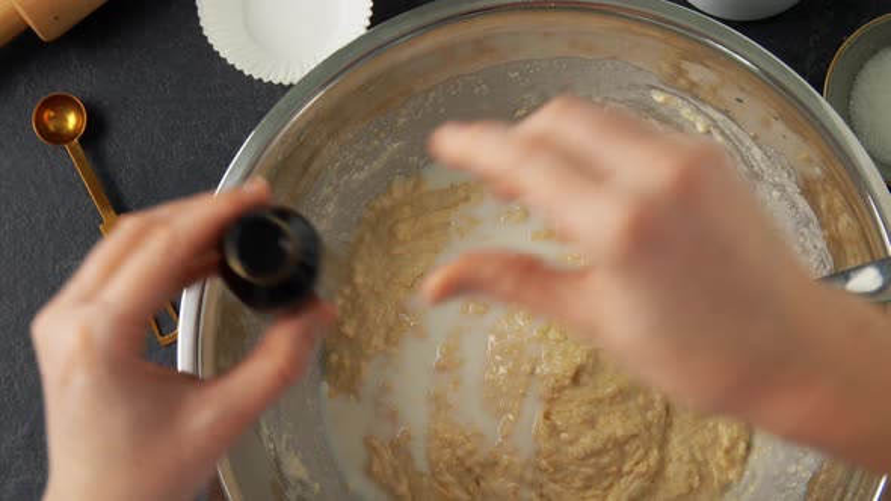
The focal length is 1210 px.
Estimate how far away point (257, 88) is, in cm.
48.0
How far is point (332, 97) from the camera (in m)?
0.418
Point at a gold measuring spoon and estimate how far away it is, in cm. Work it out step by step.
Pixel: (65, 133)
Edge pixels: (47, 97), (174, 341)
Size in pixels = sqrt((174 - 47)**2 + (341 - 97)**2) = 275 px
True size ~ 10.8 cm
Distance from the camera = focal length * true size / size in pixels = 1210 * 10.8 / 275 = 47.5 cm
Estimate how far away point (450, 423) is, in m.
0.455
